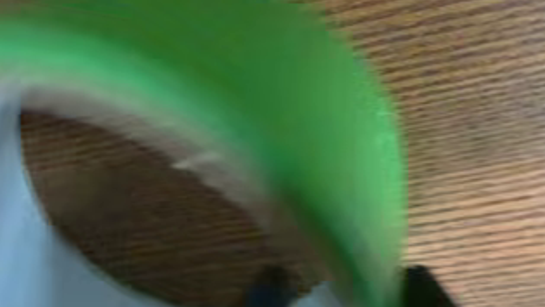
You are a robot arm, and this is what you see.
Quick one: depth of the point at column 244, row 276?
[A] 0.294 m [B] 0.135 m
[B] 0.135 m
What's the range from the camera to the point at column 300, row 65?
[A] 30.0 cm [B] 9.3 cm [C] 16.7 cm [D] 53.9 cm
[B] 9.3 cm
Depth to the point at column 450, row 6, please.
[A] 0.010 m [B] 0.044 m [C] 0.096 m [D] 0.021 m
[C] 0.096 m
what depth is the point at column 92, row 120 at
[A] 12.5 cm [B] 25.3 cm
[A] 12.5 cm
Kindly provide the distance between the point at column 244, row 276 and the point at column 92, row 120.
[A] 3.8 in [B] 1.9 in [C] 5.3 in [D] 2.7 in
[B] 1.9 in
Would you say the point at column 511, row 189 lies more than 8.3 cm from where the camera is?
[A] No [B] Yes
[B] Yes
